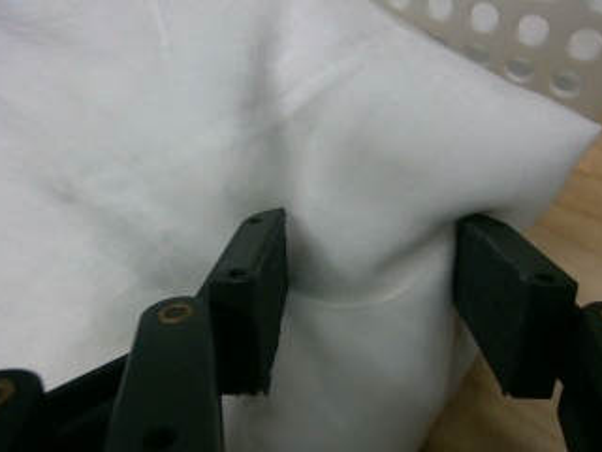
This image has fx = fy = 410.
> What distance separates pixel 224,181 from the camera?
135mm
> Is pixel 459,230 more distant from the camera than 200mm? Return a boolean.
false
> Depth to pixel 155,72, please.
171mm
> Depth estimate for pixel 390,364, please.
91mm
> I want to know how far pixel 309,298 is from the camera.
106mm
